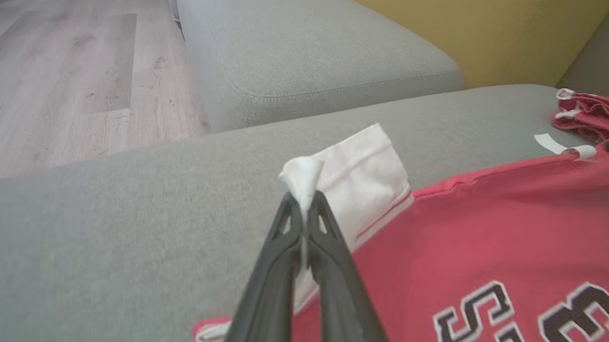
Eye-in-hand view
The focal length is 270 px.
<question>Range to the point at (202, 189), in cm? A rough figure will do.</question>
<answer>25 centimetres.</answer>
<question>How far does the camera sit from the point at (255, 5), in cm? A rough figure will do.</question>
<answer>73 centimetres.</answer>
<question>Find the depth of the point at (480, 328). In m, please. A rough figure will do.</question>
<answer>0.17 metres.</answer>
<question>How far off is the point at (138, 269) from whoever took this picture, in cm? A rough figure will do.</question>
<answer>19 centimetres.</answer>
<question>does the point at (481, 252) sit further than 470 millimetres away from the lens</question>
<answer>Nope.</answer>
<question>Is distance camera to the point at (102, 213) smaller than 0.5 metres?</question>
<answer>Yep.</answer>
